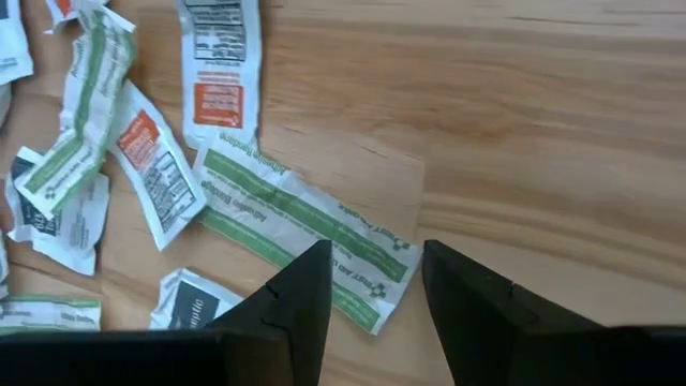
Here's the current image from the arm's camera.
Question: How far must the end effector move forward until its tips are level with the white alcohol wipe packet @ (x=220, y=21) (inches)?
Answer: 0.9 in along the approach axis.

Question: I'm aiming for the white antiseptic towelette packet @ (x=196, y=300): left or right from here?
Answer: Left, I think.

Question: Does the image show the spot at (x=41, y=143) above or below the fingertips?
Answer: In the image, the spot at (x=41, y=143) is above the fingertips.

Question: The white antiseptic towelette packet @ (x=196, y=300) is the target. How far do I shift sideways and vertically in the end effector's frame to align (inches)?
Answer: The gripper should go 2.6 in to the left and 0.9 in down.

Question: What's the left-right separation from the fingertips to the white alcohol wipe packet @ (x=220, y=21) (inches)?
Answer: Best guess: 2.0 in to the left.

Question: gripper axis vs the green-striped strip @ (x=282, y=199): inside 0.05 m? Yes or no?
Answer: Yes

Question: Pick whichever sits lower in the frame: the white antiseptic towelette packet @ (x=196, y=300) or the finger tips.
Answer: In the frame, the white antiseptic towelette packet @ (x=196, y=300) appears lower than the finger tips.

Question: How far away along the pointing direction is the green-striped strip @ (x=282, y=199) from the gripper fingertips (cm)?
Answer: 0.6 cm or so.

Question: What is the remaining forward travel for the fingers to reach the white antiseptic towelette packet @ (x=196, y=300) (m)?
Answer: Something like 0.005 m.

